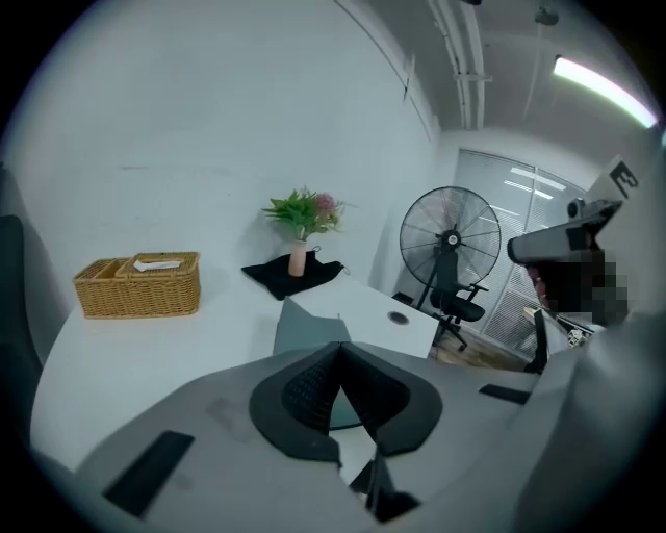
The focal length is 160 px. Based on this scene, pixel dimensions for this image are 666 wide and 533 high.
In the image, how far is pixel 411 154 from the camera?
114.2 cm

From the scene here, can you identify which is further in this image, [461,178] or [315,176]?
[461,178]

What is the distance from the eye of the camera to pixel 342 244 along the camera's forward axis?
2.911 ft

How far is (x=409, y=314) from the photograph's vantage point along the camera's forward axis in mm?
450

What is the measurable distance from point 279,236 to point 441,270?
1192mm

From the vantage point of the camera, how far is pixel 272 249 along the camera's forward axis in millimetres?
574

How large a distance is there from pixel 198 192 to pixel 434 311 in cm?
241.7

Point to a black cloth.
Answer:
[281, 277]

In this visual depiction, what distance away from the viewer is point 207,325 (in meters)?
0.247

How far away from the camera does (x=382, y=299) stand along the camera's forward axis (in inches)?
20.39

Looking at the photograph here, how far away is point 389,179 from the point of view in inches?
39.90

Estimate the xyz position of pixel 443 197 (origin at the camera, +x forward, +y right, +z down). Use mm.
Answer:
(960, 787, -493)

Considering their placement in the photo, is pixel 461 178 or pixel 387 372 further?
pixel 461 178

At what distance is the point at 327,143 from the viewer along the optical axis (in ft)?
1.839

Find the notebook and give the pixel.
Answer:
(304, 328)

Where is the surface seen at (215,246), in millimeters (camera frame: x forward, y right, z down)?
(416, -368, -58)

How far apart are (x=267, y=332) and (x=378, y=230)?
3.419 ft

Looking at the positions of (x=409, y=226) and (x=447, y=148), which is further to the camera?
(x=447, y=148)

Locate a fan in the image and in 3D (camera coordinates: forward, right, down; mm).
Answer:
(450, 242), at (1001, 840, -169)

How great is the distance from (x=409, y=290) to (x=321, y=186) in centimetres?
203.7
